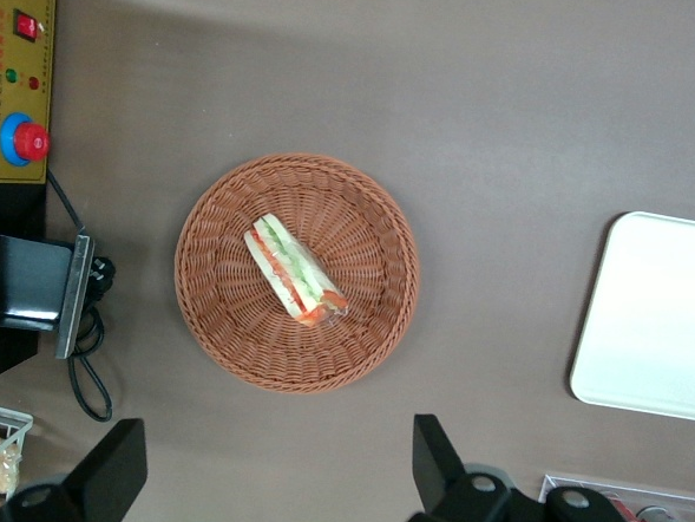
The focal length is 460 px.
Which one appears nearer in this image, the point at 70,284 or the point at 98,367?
the point at 70,284

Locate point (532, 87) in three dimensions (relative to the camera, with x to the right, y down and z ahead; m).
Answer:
(0.231, -0.216, 0.573)

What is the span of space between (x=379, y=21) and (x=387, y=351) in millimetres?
403

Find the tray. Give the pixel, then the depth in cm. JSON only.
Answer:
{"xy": [651, 331], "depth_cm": 62.0}

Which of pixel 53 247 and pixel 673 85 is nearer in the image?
pixel 53 247

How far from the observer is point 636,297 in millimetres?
612

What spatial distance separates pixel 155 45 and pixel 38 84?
141 millimetres

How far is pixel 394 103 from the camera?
574mm

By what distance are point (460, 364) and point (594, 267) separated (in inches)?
8.60

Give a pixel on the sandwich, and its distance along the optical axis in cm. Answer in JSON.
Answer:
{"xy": [294, 271], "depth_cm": 49.6}

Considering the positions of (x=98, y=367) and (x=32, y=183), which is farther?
(x=98, y=367)

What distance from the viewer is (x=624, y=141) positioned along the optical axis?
1.917ft

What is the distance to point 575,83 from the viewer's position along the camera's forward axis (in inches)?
22.56

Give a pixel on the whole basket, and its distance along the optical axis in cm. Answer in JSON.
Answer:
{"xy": [216, 321], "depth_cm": 58.2}

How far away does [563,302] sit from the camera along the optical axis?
24.27 inches

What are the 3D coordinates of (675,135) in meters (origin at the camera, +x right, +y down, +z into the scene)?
(0.415, -0.159, 0.583)

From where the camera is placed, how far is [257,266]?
1.906ft

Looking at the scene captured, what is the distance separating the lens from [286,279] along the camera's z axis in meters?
0.494

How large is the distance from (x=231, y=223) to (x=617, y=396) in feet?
1.883

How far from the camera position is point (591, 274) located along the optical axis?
611mm
